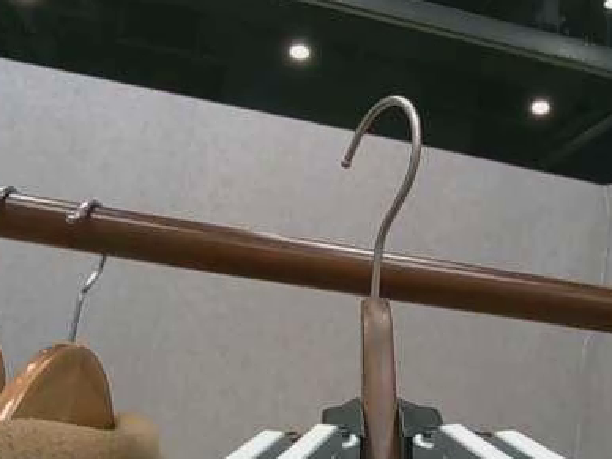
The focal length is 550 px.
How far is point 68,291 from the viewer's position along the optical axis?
833mm

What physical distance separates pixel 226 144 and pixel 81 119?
0.234 metres

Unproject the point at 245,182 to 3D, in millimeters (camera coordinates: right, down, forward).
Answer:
(-97, -78, 927)

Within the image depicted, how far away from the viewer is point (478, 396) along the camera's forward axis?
90.7cm

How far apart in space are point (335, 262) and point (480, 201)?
717 mm

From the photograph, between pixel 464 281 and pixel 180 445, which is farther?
pixel 180 445

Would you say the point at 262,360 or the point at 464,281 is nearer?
the point at 464,281

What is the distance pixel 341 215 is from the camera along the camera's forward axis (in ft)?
3.001

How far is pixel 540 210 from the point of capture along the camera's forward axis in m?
0.971

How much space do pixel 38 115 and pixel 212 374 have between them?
50.0cm

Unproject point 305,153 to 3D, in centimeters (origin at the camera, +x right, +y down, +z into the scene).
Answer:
(0.2, -12.8, 94.4)

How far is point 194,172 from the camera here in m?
0.928

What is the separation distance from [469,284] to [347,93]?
300.7 cm

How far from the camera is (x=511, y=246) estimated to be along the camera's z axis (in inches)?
37.66

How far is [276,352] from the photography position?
84.5 cm

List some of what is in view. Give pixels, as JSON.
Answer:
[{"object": "metal hook", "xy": [417, 142]}]

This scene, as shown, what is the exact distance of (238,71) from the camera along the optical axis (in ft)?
10.497
